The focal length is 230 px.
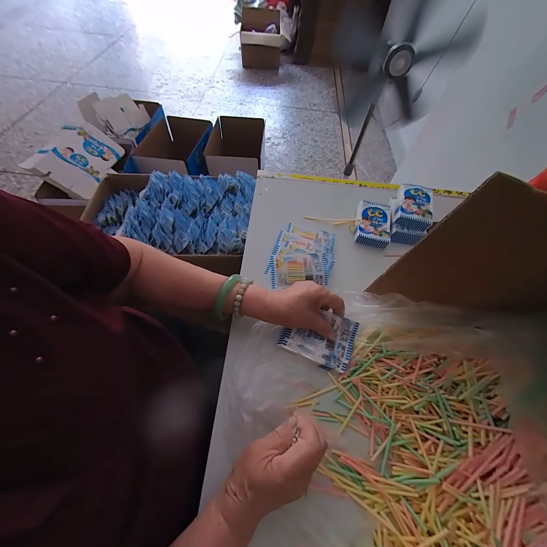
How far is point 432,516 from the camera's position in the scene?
272mm

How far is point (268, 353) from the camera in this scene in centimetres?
36.9

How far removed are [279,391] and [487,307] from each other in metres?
0.301

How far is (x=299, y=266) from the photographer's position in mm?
440

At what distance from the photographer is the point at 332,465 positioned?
30.4 cm

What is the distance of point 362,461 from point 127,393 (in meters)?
0.303

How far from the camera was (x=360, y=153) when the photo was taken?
1.770 metres

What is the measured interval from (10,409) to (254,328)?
27.6cm

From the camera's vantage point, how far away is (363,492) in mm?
295

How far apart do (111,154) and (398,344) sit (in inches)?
44.18

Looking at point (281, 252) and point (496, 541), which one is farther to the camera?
point (281, 252)

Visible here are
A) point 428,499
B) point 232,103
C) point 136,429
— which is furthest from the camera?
point 232,103

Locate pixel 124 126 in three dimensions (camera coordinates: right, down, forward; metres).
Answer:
(-0.626, -0.617, 0.979)

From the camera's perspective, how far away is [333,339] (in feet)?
1.227

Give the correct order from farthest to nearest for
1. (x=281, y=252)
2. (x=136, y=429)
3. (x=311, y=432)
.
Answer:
(x=281, y=252), (x=311, y=432), (x=136, y=429)

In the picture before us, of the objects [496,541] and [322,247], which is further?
[322,247]

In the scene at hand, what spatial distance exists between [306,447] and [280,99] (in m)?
2.701

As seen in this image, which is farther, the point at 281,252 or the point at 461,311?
the point at 281,252

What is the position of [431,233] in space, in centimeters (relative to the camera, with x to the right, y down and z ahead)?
(17.5, -4.4, 25.7)

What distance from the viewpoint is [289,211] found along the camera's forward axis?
0.667 meters

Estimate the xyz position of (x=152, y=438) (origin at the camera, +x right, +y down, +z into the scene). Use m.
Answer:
(-0.129, 0.175, 0.247)

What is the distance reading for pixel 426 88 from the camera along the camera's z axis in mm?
1096

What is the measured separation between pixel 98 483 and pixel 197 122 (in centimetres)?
122.4
